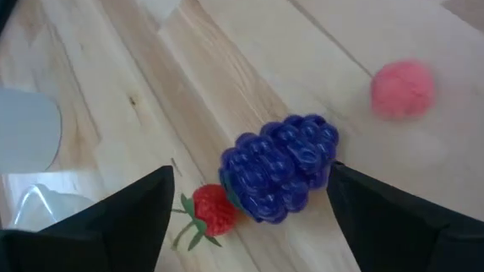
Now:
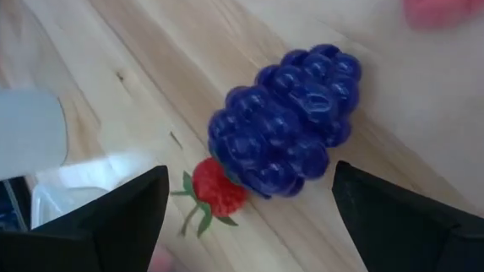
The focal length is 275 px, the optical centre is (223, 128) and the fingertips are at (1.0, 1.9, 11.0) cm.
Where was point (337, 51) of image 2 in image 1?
[324, 121]
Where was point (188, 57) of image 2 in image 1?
[201, 99]
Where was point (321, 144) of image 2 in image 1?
[305, 185]
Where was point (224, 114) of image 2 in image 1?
[238, 152]
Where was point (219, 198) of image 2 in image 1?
[214, 218]
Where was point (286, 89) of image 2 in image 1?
[286, 142]
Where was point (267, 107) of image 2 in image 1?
[271, 152]
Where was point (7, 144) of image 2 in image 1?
[2, 140]
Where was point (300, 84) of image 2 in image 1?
[296, 140]
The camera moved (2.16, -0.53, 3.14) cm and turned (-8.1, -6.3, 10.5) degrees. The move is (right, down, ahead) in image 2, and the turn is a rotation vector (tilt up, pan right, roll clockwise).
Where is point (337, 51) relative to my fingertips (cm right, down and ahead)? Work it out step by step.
In image 1: (324, 121)
Lens distortion: small
With the camera's turn undone = (324, 121) rotated by (8.1, 6.3, -10.5) degrees = (355, 58)
Parallax in x = 355 - 337 = 18 px
Pixels from centre = 355 - 223 = 132 px
Depth = (focal length * move right - pixels from centre * move ahead) / parallax = (275 * 2.16 - 132 * 3.14) / 18 = (594 - 414.48) / 18 = 179.52 / 18 = 10.0 cm
Right of the camera = (x - centre x) * depth / focal length = (337 - 223) * 10.0 / 275 = 4.1 cm
Down from the camera = (y - centre y) * depth / focal length = (51 - 128) * 10.0 / 275 = -2.8 cm
Offset = (right, down, depth) - fingertips = (4.1, -2.8, 10.0) - (1.0, 1.9, 11.0) = (3.1, -4.7, -1.0) cm
Between the fingers? no
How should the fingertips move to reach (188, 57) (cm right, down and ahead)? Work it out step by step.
In image 1: (201, 99)
Lens distortion: small
With the camera's turn undone = (201, 99) rotated by (8.1, 6.3, -10.5) degrees = (222, 61)
Parallax in x = 222 - 188 = 34 px
Pixels from centre = 222 - 223 = -1 px
Depth = (focal length * move right - pixels from centre * move ahead) / parallax = (275 * 2.16 - (-1) * 3.14) / 34 = (594 - (-3.14)) / 34 = 597.14 / 34 = 17.6 cm
Right of the camera = (x - centre x) * depth / focal length = (188 - 223) * 17.6 / 275 = -2.2 cm
Down from the camera = (y - centre y) * depth / focal length = (57 - 128) * 17.6 / 275 = -4.5 cm
Offset = (right, down, depth) - fingertips = (-2.2, -4.5, 17.6) - (1.0, 1.9, 11.0) = (-3.2, -6.4, 6.6) cm
Between the fingers? no
